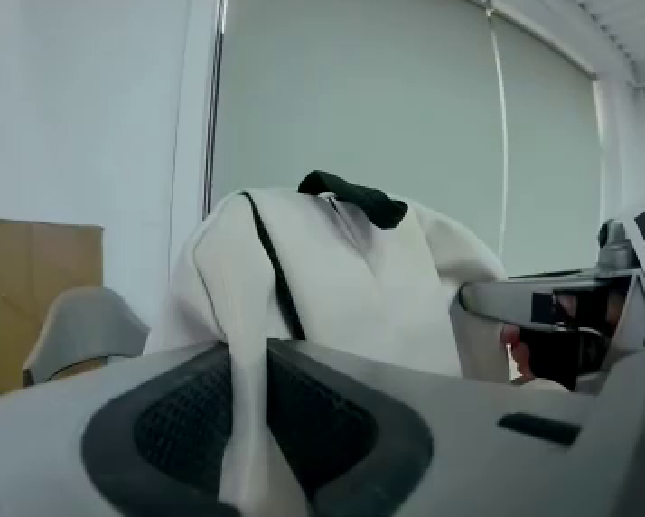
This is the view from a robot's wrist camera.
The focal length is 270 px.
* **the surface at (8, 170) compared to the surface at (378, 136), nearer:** surface at (8, 170)
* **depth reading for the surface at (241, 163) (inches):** 43.4
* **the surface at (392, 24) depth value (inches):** 47.5
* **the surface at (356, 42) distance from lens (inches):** 45.7
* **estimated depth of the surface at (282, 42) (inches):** 40.9
